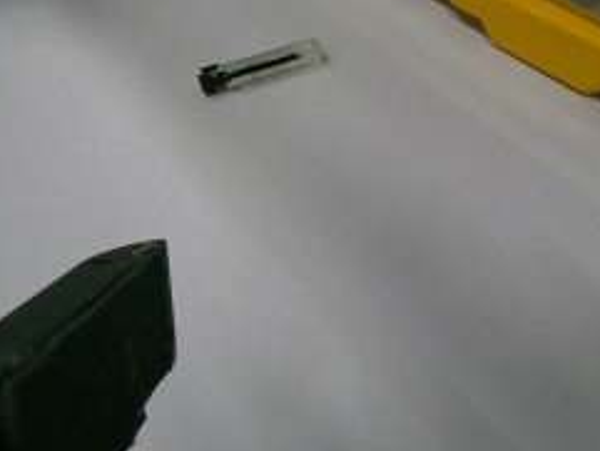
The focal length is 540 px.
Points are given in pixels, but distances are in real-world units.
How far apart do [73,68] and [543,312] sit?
0.224m

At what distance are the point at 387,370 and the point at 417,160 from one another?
0.261ft

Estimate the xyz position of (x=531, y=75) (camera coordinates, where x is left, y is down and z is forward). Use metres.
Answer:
(-0.095, -0.062, 0.211)

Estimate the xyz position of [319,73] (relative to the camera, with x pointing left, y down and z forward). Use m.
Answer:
(-0.009, -0.065, 0.230)

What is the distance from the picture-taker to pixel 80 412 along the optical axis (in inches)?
2.76

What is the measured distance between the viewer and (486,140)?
192 mm

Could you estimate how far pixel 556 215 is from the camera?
0.548 ft

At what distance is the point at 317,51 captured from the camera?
0.757ft

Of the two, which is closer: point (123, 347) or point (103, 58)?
point (123, 347)

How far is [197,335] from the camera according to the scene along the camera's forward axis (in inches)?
6.41

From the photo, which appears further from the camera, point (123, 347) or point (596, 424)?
point (596, 424)

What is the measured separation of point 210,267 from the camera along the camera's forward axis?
17.7cm

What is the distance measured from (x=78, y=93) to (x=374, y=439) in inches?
7.54

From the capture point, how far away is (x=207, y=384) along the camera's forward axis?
0.153 meters

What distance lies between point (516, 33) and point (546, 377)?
14.3cm

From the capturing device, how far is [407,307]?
156mm

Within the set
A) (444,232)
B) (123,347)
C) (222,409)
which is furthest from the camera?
(444,232)

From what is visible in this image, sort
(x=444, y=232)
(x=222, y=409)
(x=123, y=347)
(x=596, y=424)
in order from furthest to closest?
(x=444, y=232)
(x=222, y=409)
(x=596, y=424)
(x=123, y=347)

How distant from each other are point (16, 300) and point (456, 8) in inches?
8.43

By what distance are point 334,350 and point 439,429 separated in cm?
3.5

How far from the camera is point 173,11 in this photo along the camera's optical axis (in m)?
0.277

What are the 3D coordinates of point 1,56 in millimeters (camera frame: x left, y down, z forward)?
(137, -79, 272)

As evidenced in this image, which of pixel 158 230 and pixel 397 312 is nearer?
pixel 397 312
